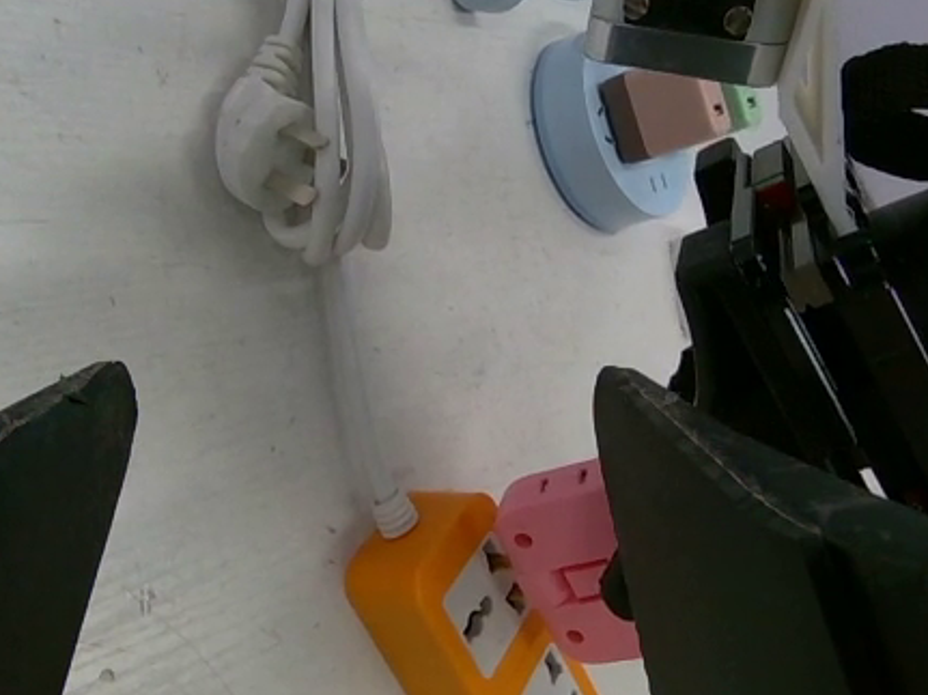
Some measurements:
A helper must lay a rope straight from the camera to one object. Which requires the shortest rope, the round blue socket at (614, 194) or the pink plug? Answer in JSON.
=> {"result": "the pink plug"}
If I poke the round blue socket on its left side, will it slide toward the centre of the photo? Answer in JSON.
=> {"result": "no"}
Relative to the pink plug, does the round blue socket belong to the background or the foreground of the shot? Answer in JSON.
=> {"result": "the background"}
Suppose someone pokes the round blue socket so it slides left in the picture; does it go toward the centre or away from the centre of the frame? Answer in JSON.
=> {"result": "toward the centre"}
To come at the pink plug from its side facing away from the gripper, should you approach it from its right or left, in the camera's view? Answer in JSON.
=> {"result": "right"}
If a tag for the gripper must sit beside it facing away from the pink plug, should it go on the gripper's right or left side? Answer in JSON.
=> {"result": "left"}
